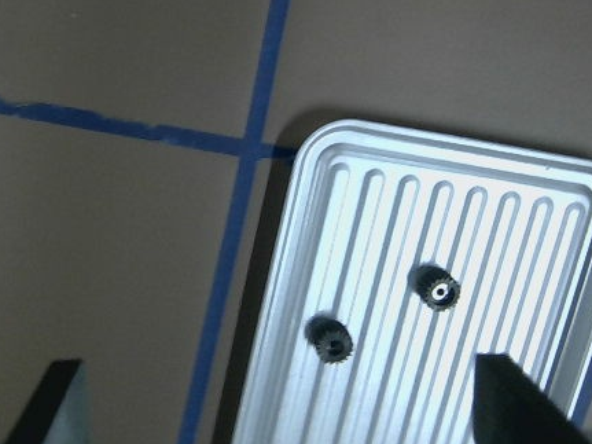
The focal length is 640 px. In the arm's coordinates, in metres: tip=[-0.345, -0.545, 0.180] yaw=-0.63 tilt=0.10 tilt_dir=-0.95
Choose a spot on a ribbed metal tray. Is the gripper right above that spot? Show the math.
Ribbed metal tray: at (525, 226)
Going straight down, the gripper lands at: (219, 198)
Offset right in the image ≈ 0.175 m
Offset up in the image ≈ -0.023 m
Image right, in the arm's axes = (cos(yaw), sin(yaw)) = (cos(-0.63), sin(-0.63)) = (0.808, -0.589)
Image up, in the arm's axes = (-sin(yaw), cos(yaw)) = (0.589, 0.808)
Move = offset right * image right + offset up * image up = 0.175 * (0.808, -0.589) + (-0.023) * (0.589, 0.808) = (0.128, -0.122) m
Target = tip + move = (-0.345, -0.545) + (0.128, -0.122) = (-0.217, -0.667) m
Distance to move = sqrt(0.128^2 + (-0.122)^2) = 0.177 m
Lined up (within 0.02 m)? 0.177 >= 0.02, so no
